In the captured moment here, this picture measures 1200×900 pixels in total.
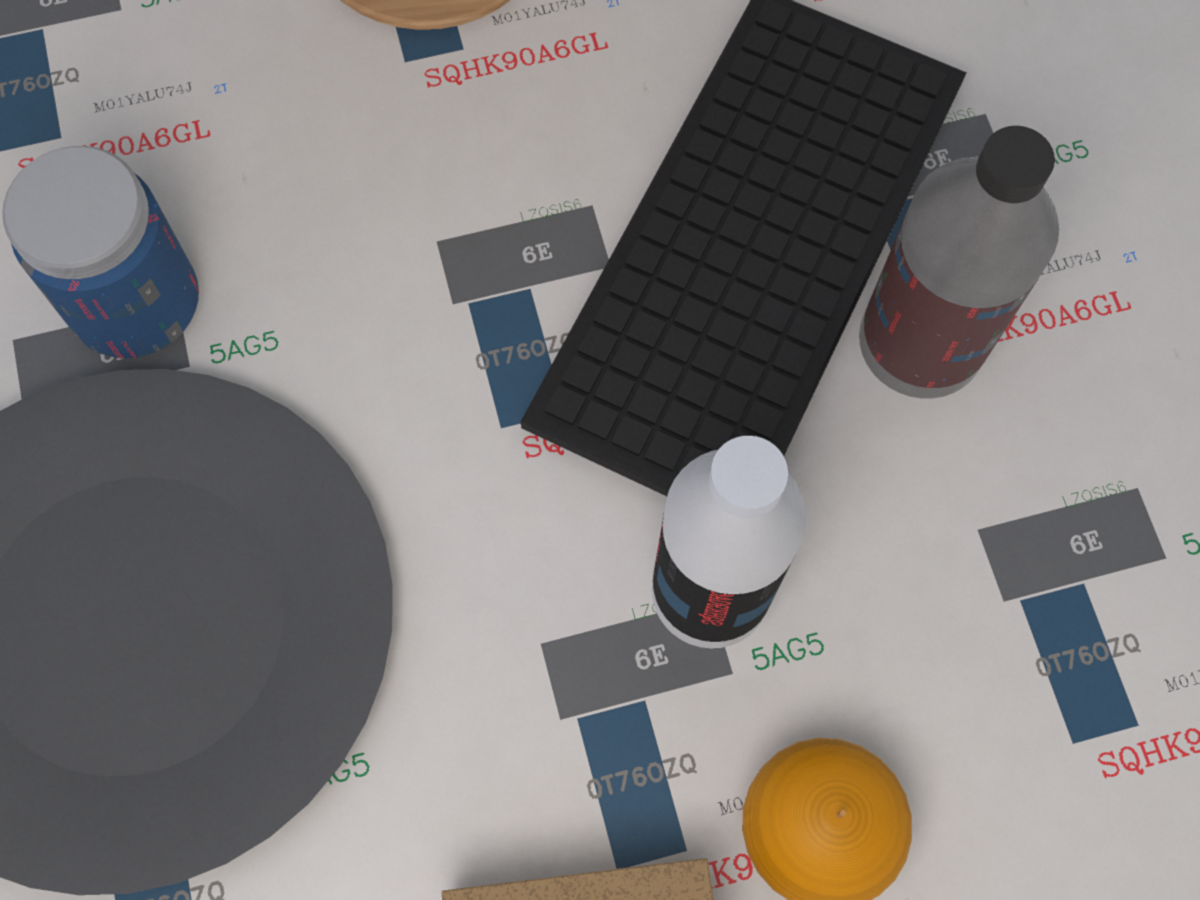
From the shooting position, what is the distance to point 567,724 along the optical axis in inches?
29.08

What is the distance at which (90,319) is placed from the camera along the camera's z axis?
0.748 meters

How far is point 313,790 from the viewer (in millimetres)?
712

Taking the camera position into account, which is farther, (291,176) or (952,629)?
(291,176)

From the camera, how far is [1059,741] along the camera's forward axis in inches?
29.08

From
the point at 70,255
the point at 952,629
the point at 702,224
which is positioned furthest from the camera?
the point at 702,224

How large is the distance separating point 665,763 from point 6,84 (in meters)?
0.532

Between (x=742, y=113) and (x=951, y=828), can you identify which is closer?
(x=951, y=828)

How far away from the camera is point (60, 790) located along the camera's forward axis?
2.356 feet

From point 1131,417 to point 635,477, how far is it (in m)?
0.266

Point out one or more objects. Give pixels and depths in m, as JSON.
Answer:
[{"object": "plate", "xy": [174, 626], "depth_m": 0.749}, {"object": "jar", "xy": [101, 251], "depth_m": 0.702}]

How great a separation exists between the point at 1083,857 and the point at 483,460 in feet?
1.163

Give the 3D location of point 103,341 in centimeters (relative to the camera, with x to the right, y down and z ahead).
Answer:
(-25.6, -5.6, 77.5)

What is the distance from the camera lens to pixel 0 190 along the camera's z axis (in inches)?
32.83

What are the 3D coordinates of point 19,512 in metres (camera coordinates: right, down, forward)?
(-0.296, 0.032, 0.765)

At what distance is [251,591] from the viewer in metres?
0.755

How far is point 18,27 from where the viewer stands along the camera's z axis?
34.23 inches

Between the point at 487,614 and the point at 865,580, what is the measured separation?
19.3cm
